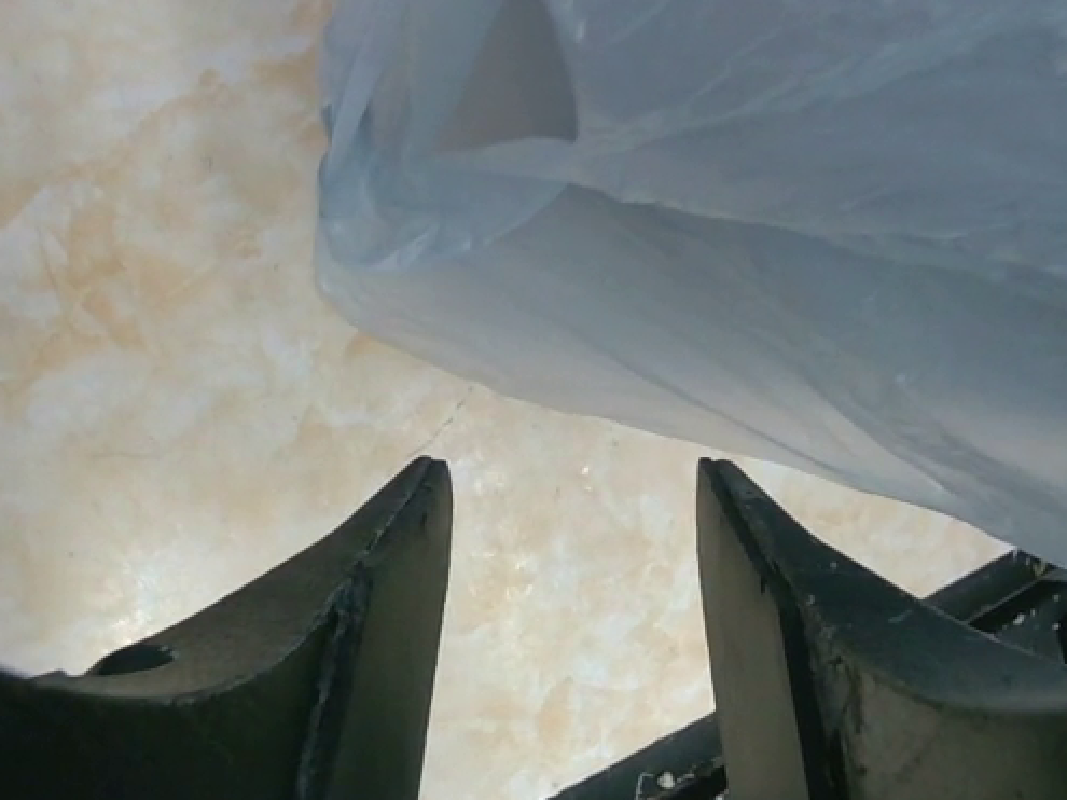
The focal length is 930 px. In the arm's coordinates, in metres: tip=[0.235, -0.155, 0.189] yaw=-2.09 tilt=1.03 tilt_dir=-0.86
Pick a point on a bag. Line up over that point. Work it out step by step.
Bag: pixel (936, 160)
Spot straight below the gripper: (307, 447)
Error right in the picture ≈ 0.000 m
Error up in the picture ≈ 0.034 m
Picture right, in the arm's axes = (cos(yaw), sin(yaw)) = (cos(-2.09), sin(-2.09)) = (-0.496, -0.868)
Picture up, in the arm's axes = (-sin(yaw), cos(yaw)) = (0.868, -0.496)
Move = error right * picture right + error up * picture up = 0.000 * (-0.496, -0.868) + 0.034 * (0.868, -0.496) = (0.030, -0.017) m
Target = tip + move = (0.235, -0.155) + (0.030, -0.017) = (0.265, -0.172) m
Length of the move = sqrt(0.030^2 + (-0.017)^2) = 0.034 m
Lined up before the move (within 0.02 m)? 0.034 >= 0.02, so no
